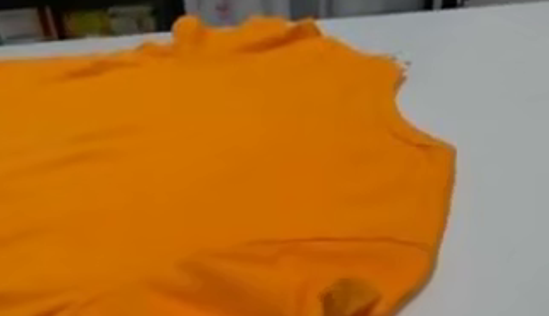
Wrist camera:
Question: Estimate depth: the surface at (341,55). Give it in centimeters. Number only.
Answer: 55

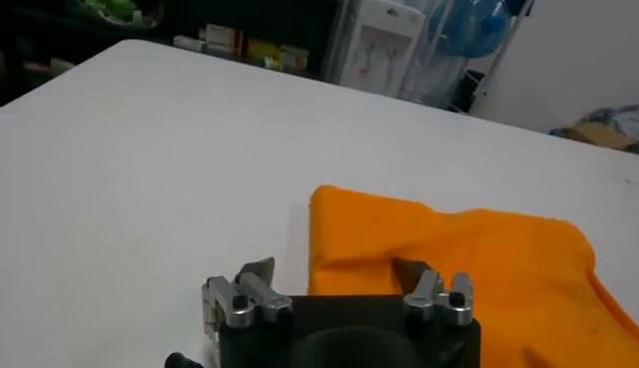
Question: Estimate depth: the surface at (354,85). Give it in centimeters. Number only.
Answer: 157

